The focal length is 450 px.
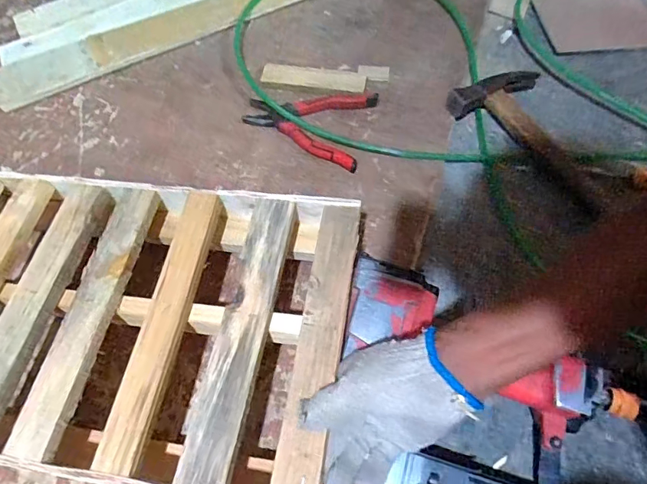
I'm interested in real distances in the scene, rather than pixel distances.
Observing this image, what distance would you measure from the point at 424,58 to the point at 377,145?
199 millimetres

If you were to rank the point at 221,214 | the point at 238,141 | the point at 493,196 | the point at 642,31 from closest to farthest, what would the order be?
the point at 221,214
the point at 493,196
the point at 238,141
the point at 642,31

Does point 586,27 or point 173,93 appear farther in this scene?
point 586,27

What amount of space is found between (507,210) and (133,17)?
2.390ft

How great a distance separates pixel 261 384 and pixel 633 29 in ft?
3.006

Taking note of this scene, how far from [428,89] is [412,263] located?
0.290 m

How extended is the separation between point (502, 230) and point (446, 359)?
265mm

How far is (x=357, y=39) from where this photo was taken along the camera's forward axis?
75.1cm

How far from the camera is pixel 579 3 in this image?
78.5 cm

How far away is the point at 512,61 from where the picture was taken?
72.0cm

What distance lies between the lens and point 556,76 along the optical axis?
0.672 metres

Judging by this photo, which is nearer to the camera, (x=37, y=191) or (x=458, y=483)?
(x=458, y=483)

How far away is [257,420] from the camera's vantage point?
18.67 inches

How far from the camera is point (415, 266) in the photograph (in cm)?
55.3

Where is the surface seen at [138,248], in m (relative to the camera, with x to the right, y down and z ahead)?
(-0.198, 0.007, 0.485)

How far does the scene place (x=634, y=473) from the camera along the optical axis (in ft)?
1.470

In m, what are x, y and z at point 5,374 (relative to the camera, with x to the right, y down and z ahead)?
(-0.296, 0.123, 0.423)

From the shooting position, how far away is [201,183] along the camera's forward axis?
0.622 meters

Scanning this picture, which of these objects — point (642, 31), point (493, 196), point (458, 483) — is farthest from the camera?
point (642, 31)

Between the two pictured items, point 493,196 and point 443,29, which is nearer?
point 493,196

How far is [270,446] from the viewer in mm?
463

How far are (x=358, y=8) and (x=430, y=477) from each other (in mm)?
701

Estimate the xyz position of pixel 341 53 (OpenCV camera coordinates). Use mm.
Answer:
(30, -314, 758)
